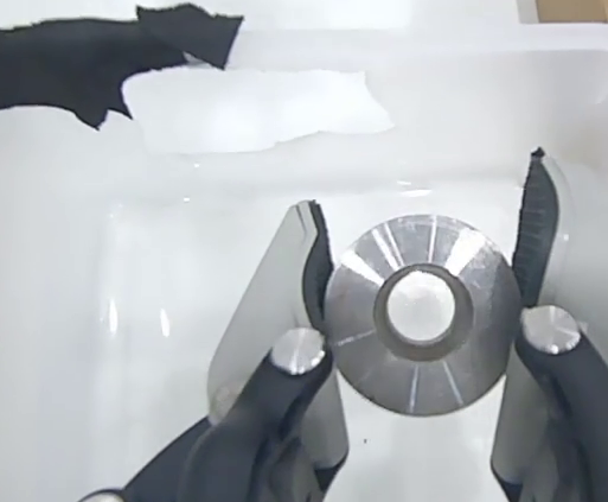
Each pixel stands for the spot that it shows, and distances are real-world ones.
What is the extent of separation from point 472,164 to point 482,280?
0.402 ft

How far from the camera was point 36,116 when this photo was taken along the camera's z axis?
6.87 inches

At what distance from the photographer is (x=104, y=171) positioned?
0.24 metres

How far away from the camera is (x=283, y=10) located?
9.98 inches

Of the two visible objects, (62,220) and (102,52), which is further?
(62,220)

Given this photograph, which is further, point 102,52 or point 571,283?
point 102,52

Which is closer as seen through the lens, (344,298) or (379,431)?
(344,298)

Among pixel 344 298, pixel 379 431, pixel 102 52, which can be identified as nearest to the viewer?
pixel 344 298

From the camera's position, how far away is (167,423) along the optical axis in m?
0.23

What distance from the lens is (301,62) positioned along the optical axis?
147 millimetres

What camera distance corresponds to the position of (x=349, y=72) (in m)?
0.15

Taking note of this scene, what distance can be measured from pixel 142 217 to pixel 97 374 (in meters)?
0.06

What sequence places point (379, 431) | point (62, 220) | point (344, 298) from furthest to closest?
point (62, 220) > point (379, 431) > point (344, 298)

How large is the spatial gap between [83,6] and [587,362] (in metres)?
0.26

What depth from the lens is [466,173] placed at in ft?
0.74

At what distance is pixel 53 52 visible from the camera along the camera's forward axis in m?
0.15

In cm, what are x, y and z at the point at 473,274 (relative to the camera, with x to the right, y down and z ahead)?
(3.2, 0.5, 10.9)

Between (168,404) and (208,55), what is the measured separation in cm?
13.7

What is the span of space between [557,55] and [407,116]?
0.175 ft

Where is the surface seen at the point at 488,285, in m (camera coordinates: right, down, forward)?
(0.035, 0.007, 0.109)

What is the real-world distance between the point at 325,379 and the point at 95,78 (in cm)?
10.8

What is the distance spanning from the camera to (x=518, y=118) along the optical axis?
178 mm

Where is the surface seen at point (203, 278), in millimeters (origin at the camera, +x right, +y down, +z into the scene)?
(-39, 10, 236)
